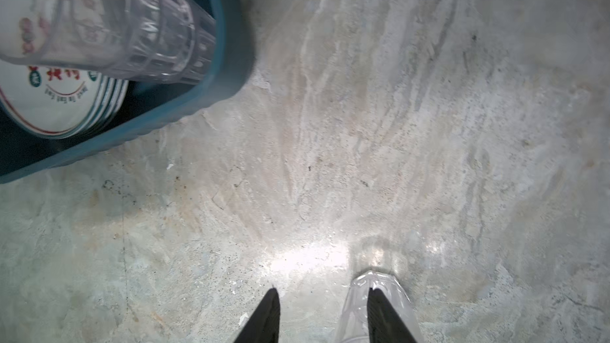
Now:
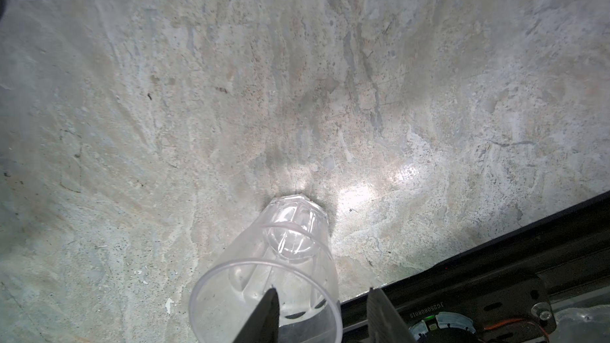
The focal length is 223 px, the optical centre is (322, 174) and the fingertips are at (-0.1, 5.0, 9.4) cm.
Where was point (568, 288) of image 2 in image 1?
out of view
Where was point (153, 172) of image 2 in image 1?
[285, 217]
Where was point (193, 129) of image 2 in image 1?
[330, 200]
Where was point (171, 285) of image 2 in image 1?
[253, 303]
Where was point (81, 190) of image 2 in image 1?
[225, 208]
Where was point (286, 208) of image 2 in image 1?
[377, 282]
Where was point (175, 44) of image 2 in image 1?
[344, 144]
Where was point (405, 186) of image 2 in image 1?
[482, 303]
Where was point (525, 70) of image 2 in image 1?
[608, 255]
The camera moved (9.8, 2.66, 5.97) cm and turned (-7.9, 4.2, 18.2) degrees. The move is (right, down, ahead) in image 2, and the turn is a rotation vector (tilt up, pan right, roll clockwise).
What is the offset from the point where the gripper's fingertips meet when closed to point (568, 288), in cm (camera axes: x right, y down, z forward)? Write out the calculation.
Match in image 1: out of view, so can't triangulate
Depth: about 19.6 cm
Right of the camera: about 21.8 cm
Down from the camera: about 9.5 cm
Offset = (right, down, depth) - fingertips = (21.8, 9.5, 19.6) - (-0.1, 5.0, 9.4) = (21.9, 4.5, 10.2) cm
Between the fingers? no
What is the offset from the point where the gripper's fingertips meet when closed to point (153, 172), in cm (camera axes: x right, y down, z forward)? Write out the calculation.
Match in image 1: (285, 217)
Lens distortion: small
Corrected for the turn = (285, 217) rotated by (7.9, -4.2, -18.2) degrees = (280, 198)
Parallax in x = 280 - 153 = 127 px
Pixels from centre = 280 - 322 = -42 px
Depth = (focal length * move right - pixels from centre * move ahead) / parallax = (223 * 9.8 - (-42) * 5.97) / 127 = (2185.4 - (-250.74)) / 127 = 2436.14 / 127 = 19.2 cm
Right of the camera: about -14.7 cm
Down from the camera: about -0.1 cm
Offset = (right, down, depth) - fingertips = (-14.7, -0.1, 19.2) - (-0.1, 5.0, 9.4) = (-14.6, -5.1, 9.8) cm
Between the fingers? no
